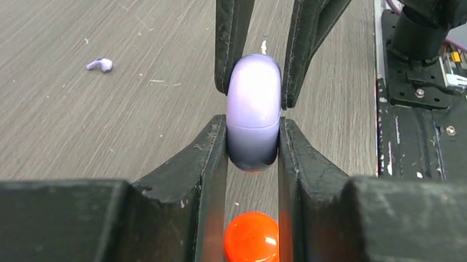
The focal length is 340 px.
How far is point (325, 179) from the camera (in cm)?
8.1
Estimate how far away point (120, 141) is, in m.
0.356
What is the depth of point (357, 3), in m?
0.566
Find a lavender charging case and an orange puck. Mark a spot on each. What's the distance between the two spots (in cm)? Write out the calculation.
Lavender charging case: at (255, 84), depth ≈ 12.4 cm
Orange puck: at (251, 238), depth ≈ 27.1 cm
Difference across the image ≈ 12.2 cm
Depth difference = 27.1 − 12.4 = 14.7 cm
Distance = √(difference across the image² + depth difference²) = √(12.2² + 14.7²) = 19.1 cm
